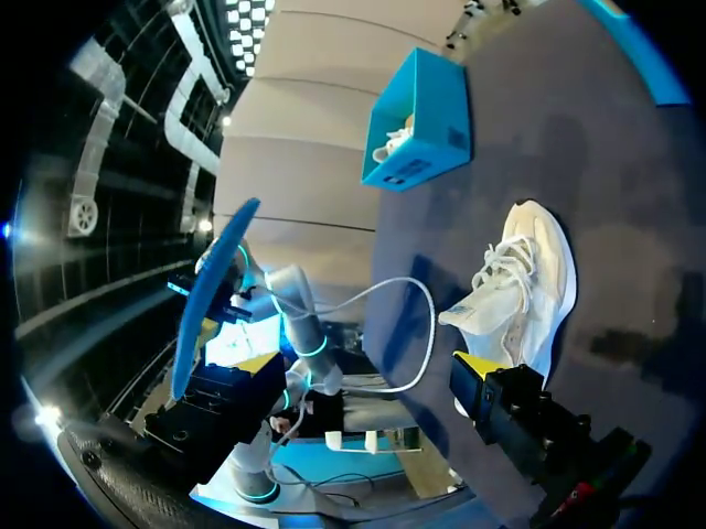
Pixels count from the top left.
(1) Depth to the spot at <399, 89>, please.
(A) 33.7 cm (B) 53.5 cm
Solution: (B)
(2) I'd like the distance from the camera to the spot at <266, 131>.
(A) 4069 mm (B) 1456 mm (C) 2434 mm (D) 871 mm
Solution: (B)
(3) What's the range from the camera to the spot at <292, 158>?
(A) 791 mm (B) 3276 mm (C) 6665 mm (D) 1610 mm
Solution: (D)
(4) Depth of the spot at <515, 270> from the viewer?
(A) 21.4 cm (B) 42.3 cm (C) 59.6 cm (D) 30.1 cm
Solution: (A)
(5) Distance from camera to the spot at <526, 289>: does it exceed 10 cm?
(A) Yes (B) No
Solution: (A)
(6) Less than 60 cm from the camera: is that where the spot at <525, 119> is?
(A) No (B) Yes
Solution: (B)
